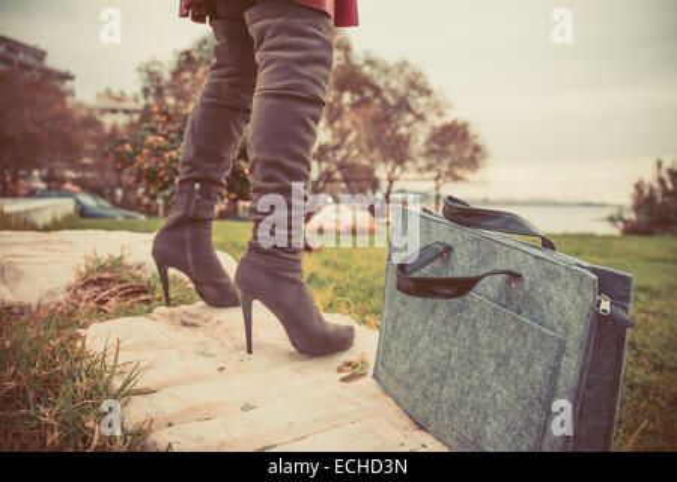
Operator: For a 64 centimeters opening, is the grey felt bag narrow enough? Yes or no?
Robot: yes
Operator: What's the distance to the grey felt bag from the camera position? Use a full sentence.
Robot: The camera is separated from the grey felt bag by 64.4 centimeters.
